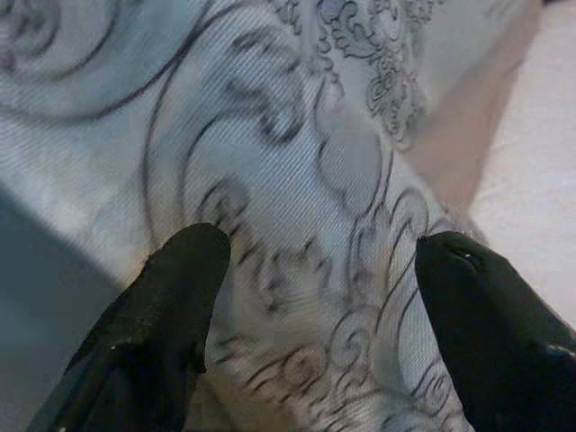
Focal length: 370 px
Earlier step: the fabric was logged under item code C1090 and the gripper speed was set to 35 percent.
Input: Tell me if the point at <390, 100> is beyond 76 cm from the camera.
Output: no
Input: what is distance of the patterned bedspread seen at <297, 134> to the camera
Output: It's about 11.4 cm away.
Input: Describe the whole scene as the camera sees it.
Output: Pale blue-grey fabric with dark, curling scrollwork fills most of the view. Two black gripper fingers reach in from the bottom left and bottom right. A plain whitish surface shows at the right, with a pinkish-brown area beside the fabric and a darker blue-grey area at the lower left.
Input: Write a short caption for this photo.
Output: Black gripper fingers over scroll-patterned fabric
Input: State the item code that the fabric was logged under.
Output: C1090
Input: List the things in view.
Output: Two black gripper fingers, a pale fabric with dark scrollwork, a plain whitish surface, a pinkish-brown area and a dark blue-grey area.
